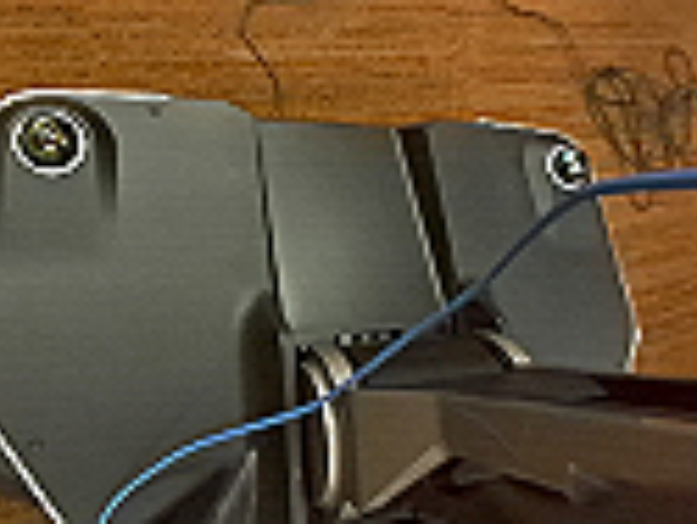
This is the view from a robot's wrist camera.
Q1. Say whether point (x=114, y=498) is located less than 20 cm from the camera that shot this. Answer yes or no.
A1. No

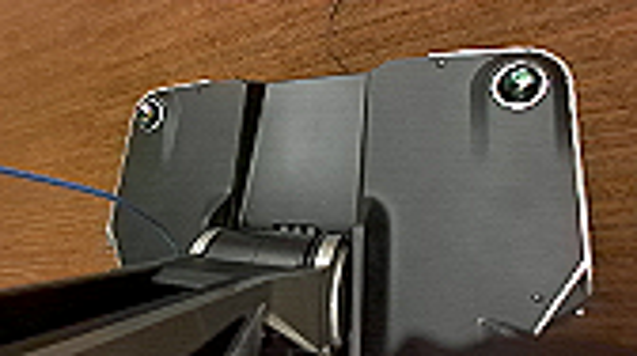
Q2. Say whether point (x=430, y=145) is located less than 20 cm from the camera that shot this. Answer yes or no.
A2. No

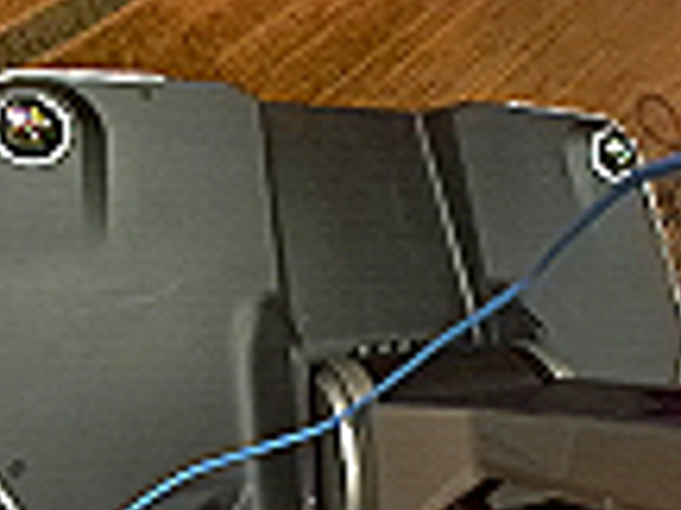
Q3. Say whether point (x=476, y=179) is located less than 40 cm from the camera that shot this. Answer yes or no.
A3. No

